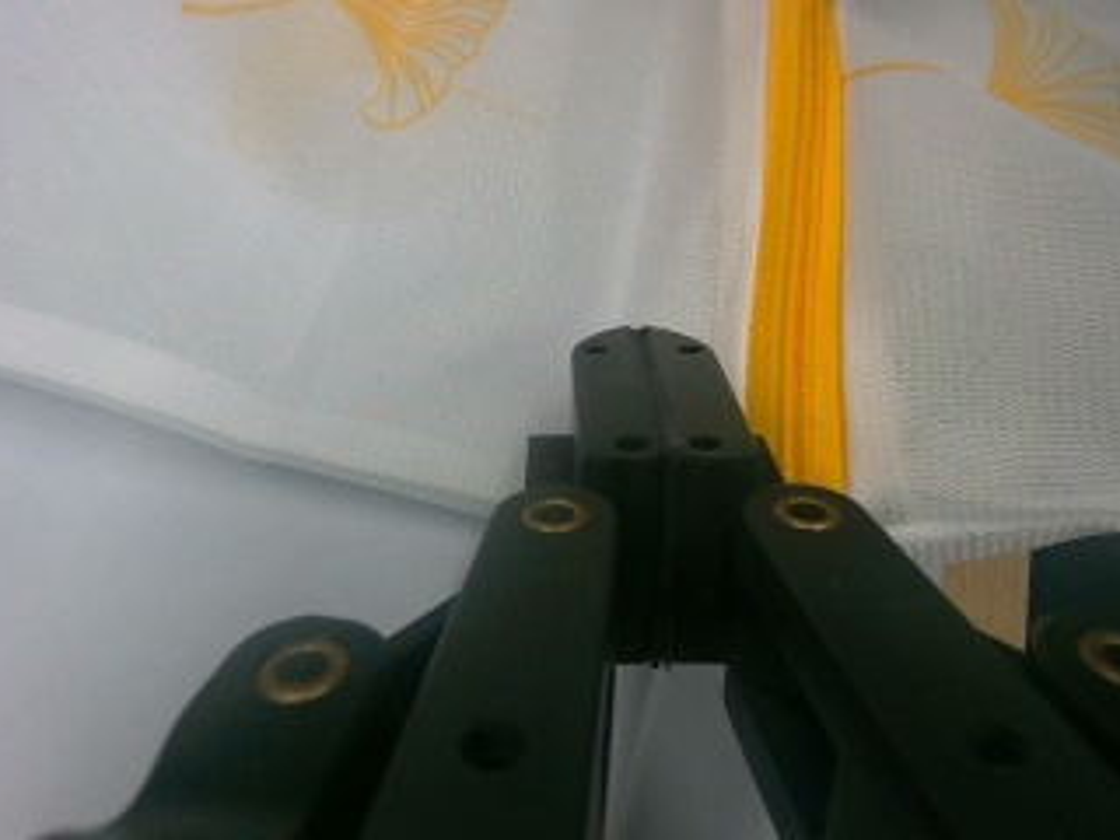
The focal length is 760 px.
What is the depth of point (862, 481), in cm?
9.6
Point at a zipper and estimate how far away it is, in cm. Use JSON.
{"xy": [796, 390], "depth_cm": 10.0}
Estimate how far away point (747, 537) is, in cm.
6.6
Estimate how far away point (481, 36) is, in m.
0.123
